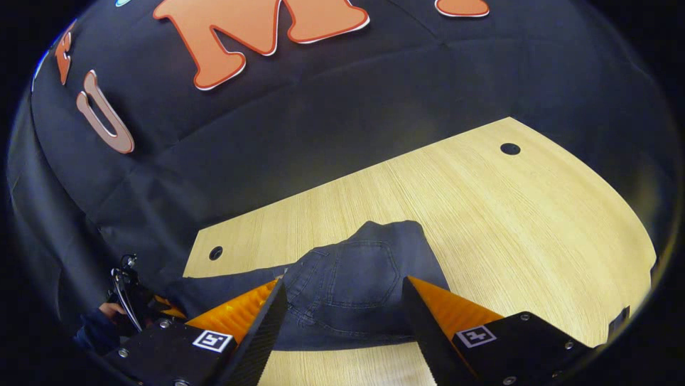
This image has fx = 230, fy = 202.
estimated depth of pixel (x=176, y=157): 0.491 metres.
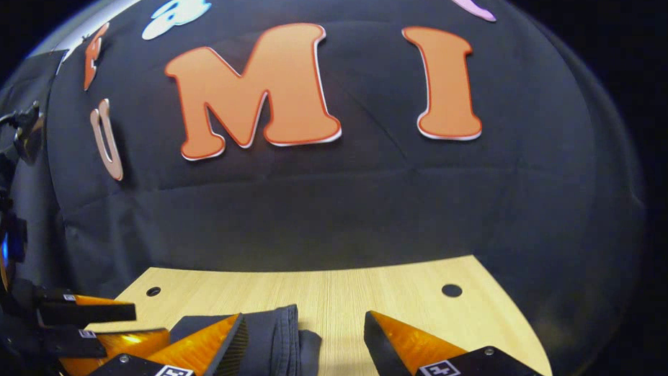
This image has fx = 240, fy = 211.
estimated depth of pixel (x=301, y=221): 0.544 metres.
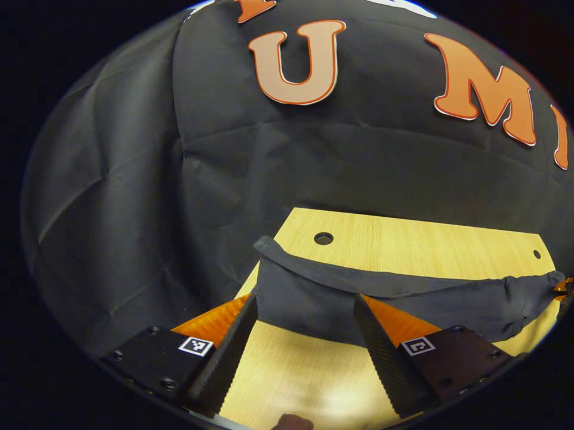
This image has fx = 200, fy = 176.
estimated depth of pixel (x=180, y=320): 0.510 metres.
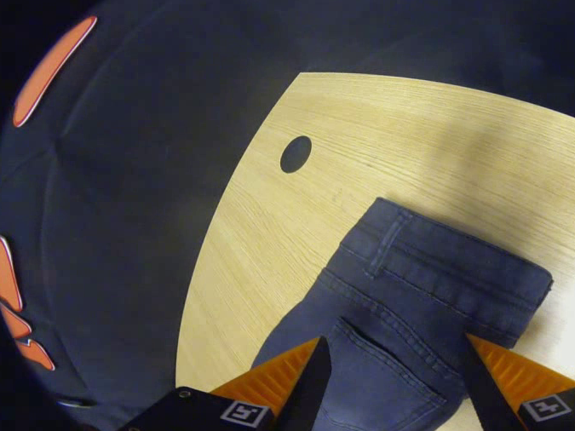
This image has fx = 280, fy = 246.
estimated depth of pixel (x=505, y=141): 0.155 metres.
